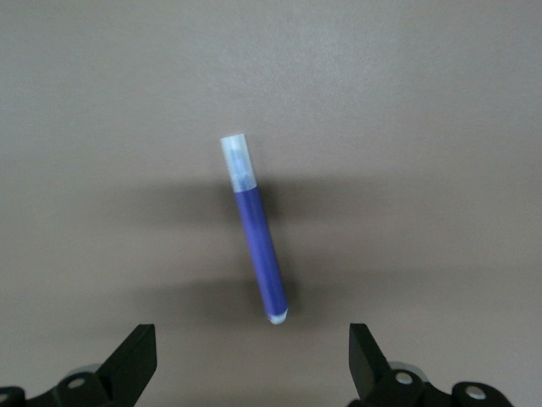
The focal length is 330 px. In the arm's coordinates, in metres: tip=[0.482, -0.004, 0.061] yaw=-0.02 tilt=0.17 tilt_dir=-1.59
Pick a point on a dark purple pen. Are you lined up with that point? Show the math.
Dark purple pen: pixel (258, 246)
Spot straight below the gripper: (258, 274)
Offset right in the picture ≈ 0.002 m
Offset up in the picture ≈ 0.021 m
Picture right, in the arm's axes = (cos(yaw), sin(yaw)) = (cos(-0.02), sin(-0.02)) = (1.000, -0.020)
Picture up, in the arm's axes = (-sin(yaw), cos(yaw)) = (0.020, 1.000)
Move = offset right · picture right + offset up · picture up = 0.002 · (1.000, -0.020) + 0.021 · (0.020, 1.000) = (0.002, 0.021) m
New position = tip + move = (0.482, -0.004) + (0.002, 0.021) = (0.484, 0.017) m
Distance to move = √(0.002² + 0.021²) = 0.021 m
Lined up (within 0.02 m)? 0.021 ≥ 0.02, so no
